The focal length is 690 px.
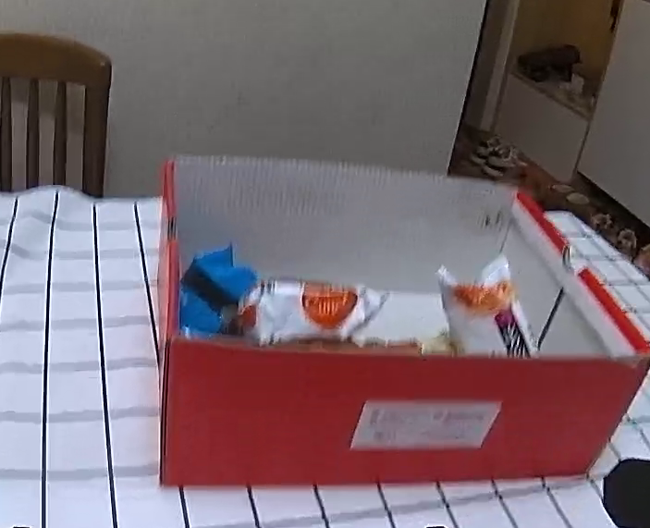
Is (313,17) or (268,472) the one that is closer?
(268,472)

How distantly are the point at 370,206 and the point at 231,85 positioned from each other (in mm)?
831

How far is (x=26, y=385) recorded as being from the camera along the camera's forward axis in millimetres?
401

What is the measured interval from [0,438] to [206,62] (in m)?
0.990

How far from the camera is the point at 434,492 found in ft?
1.277

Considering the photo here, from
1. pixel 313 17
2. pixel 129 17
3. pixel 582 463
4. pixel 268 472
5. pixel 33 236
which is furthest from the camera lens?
pixel 313 17

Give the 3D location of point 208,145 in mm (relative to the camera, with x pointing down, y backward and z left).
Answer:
(-232, -1319, 220)

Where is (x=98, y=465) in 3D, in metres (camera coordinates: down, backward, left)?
(0.111, -0.358, 0.125)

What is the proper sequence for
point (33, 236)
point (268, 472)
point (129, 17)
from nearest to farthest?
point (268, 472), point (33, 236), point (129, 17)

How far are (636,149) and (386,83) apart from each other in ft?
4.887

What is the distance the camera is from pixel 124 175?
1281 mm

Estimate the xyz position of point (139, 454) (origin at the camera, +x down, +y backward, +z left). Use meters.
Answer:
(0.107, -0.372, 0.105)

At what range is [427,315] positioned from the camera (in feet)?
1.793

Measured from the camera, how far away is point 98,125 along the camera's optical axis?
1.078m

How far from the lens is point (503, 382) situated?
0.348 m

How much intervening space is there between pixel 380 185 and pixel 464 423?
8.29 inches

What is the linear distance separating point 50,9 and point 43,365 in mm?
871

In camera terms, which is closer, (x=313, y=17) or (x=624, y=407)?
(x=624, y=407)

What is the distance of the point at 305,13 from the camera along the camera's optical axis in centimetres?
124.6

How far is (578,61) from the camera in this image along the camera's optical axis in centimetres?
297.8

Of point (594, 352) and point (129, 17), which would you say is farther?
point (129, 17)

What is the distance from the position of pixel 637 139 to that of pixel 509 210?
2.200m

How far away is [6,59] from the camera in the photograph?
103.1 centimetres
